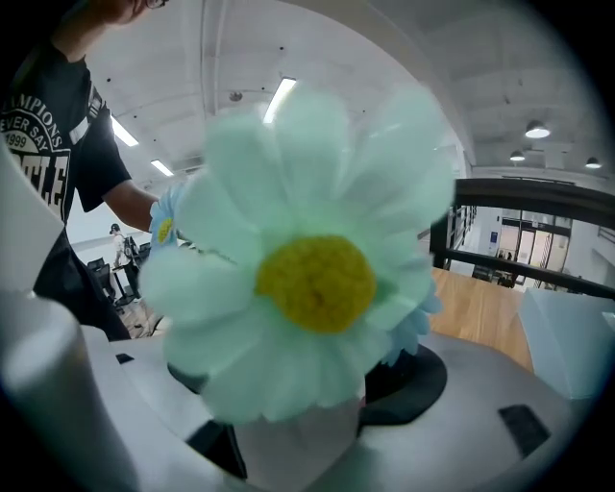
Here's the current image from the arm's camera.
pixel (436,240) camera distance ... 404 mm
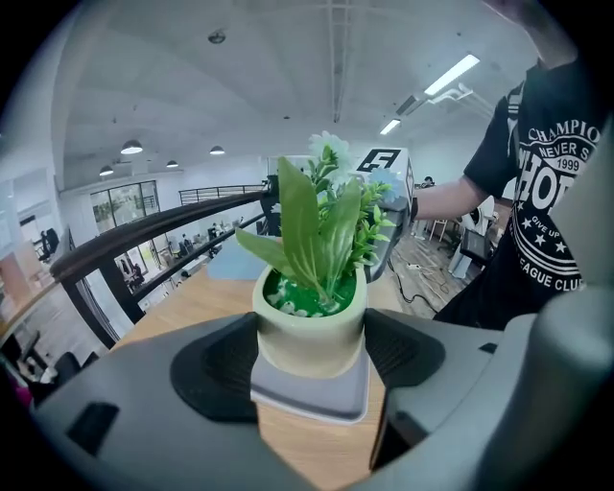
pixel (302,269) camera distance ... 81 mm
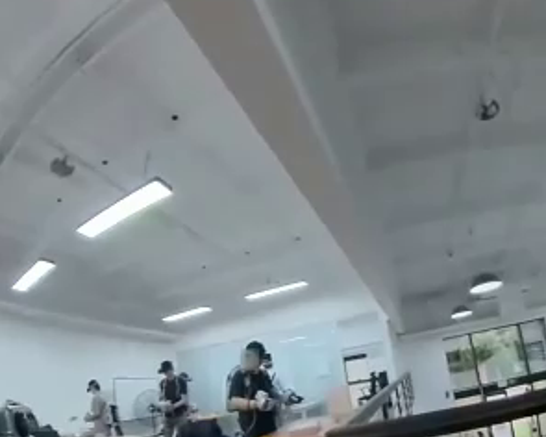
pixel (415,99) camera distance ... 2542 mm
